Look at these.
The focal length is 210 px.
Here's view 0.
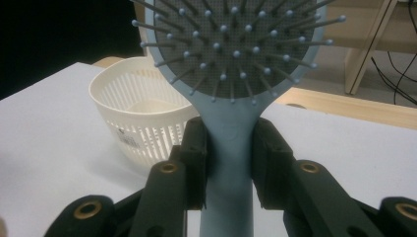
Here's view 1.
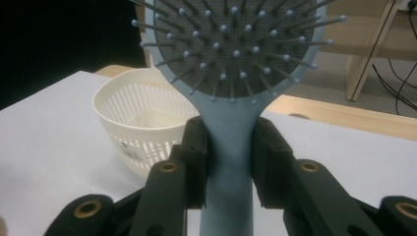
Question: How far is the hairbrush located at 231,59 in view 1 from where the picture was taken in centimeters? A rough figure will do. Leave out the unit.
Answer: 8

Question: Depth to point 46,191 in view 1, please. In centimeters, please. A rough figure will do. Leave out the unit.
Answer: 27

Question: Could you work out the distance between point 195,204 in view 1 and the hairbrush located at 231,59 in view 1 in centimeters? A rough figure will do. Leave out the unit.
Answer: 6

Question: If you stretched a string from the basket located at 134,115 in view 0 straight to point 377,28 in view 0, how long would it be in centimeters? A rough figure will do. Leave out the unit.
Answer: 155

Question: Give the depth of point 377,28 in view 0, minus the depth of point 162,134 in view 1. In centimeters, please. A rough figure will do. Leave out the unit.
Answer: 101

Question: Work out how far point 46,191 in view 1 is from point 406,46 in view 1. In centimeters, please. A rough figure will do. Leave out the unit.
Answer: 173

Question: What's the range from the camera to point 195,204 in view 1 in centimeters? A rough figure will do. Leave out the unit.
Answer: 8

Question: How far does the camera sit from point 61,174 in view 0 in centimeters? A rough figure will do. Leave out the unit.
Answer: 28

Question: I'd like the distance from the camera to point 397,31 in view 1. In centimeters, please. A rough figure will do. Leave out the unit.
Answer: 119

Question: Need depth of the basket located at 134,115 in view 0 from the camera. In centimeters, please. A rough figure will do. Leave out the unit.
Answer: 21

